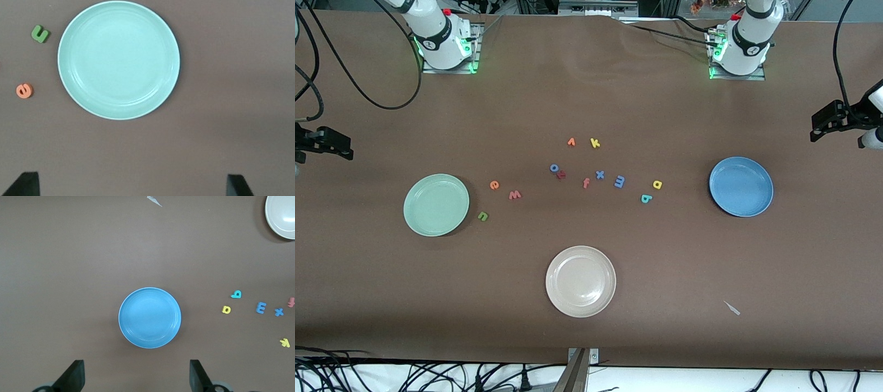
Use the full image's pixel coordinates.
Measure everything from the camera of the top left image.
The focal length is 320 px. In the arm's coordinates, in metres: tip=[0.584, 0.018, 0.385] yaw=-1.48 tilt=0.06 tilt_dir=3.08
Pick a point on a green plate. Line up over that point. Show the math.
Green plate: at (119, 60)
Going straight down, the gripper lands at: (150, 61)
Offset right in the image ≈ -0.051 m
Offset up in the image ≈ 0.001 m
Image right, in the arm's axes = (cos(yaw), sin(yaw)) = (cos(-1.48), sin(-1.48)) = (0.091, -0.996)
Image up, in the arm's axes = (-sin(yaw), cos(yaw)) = (0.996, 0.091)
Move = offset right * image right + offset up * image up = -0.051 * (0.091, -0.996) + 0.001 * (0.996, 0.091) = (-0.004, 0.051) m
Goal = tip + move = (0.584, 0.018) + (-0.004, 0.051) = (0.580, 0.069) m
Length of the move = sqrt((-0.004)^2 + 0.051^2) = 0.051 m
Lined up to begin with (within 0.02 m)? 0.051 >= 0.02, so no
